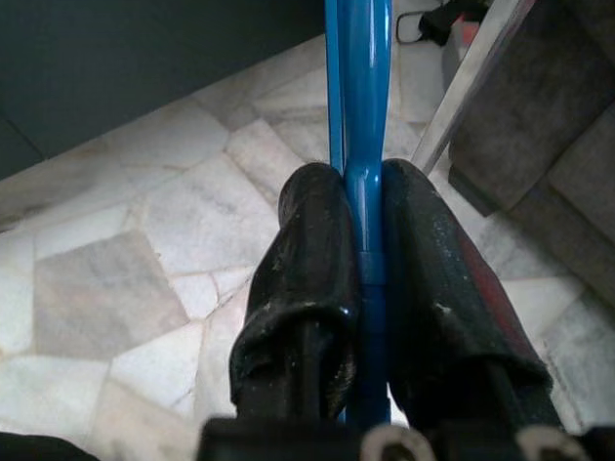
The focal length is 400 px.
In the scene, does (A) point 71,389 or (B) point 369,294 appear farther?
(A) point 71,389

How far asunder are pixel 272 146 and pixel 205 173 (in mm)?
196

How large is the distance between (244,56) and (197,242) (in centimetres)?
42.6

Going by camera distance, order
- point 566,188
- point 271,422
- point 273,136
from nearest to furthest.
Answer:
point 271,422
point 566,188
point 273,136

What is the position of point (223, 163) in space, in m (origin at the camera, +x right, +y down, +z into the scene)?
(-0.221, -0.175, 1.030)

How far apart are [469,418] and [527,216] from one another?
837mm

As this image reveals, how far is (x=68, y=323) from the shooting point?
0.803m

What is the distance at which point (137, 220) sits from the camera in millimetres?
931

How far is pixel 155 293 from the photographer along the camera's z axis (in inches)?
33.33

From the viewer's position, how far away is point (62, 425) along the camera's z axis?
71.5cm

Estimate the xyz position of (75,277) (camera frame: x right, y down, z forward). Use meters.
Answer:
(-0.500, 0.102, 0.851)

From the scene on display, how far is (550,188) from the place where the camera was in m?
0.718

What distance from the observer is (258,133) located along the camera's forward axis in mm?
1089

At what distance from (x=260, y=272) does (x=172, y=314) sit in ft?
2.710

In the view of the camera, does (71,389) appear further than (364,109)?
Yes

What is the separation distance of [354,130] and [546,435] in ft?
0.206

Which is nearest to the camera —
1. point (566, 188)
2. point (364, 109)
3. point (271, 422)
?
point (271, 422)

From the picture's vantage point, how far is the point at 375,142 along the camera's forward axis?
0.083 metres

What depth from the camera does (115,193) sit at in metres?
0.962

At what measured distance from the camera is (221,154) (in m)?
1.044

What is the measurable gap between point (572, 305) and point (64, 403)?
1.050 m

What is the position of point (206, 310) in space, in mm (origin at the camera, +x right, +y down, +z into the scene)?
(-214, 168, 838)

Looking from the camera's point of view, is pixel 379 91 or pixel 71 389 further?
pixel 71 389
